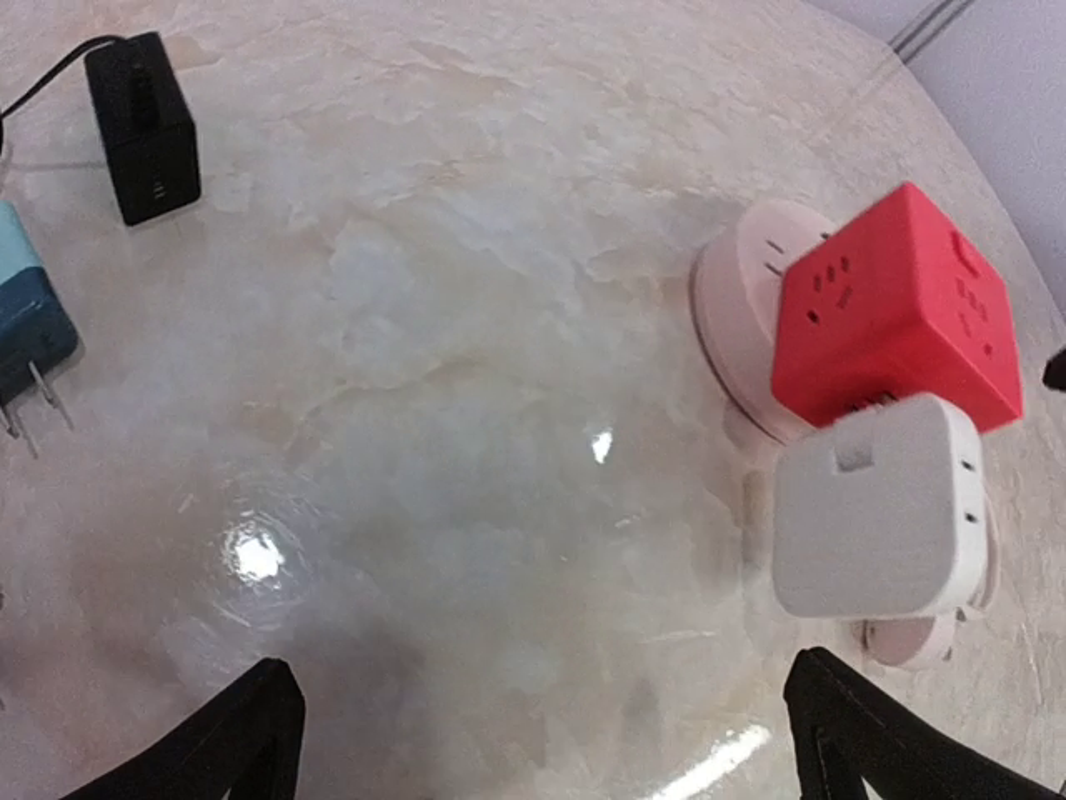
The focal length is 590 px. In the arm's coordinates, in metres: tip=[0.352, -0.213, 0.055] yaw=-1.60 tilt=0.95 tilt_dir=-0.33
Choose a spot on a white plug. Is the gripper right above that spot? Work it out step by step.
White plug: pixel (878, 517)
Spot straight below the gripper: (467, 681)
Gap right in the image ≈ 0.086 m
Gap up in the image ≈ 0.032 m
Image right, in the arm's axes = (cos(yaw), sin(yaw)) = (cos(-1.60), sin(-1.60)) = (-0.029, -1.000)
Image up, in the arm's axes = (-sin(yaw), cos(yaw)) = (1.000, -0.029)
Move = gap right × image right + gap up × image up = 0.086 × (-0.029, -1.000) + 0.032 × (1.000, -0.029) = (0.030, -0.087) m
Target = tip + move = (0.352, -0.213) + (0.030, -0.087) = (0.382, -0.300) m
Distance to move = √(0.030² + (-0.087)²) = 0.092 m
Lined up (within 0.02 m)? 0.092 ≥ 0.02, so no
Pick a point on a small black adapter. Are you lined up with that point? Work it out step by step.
Small black adapter: pixel (145, 124)
Spot straight below the gripper: (467, 681)
Gap right in the image ≈ -0.104 m
Gap up in the image ≈ 0.122 m
Image right, in the arm's axes = (cos(yaw), sin(yaw)) = (cos(-1.60), sin(-1.60)) = (-0.029, -1.000)
Image up, in the arm's axes = (-sin(yaw), cos(yaw)) = (1.000, -0.029)
Move = gap right × image right + gap up × image up = -0.104 × (-0.029, -1.000) + 0.122 × (1.000, -0.029) = (0.125, 0.100) m
Target = tip + move = (0.352, -0.213) + (0.125, 0.100) = (0.477, -0.113) m
Distance to move = √(0.125² + 0.100²) = 0.160 m
Lined up (within 0.02 m)? 0.160 ≥ 0.02, so no
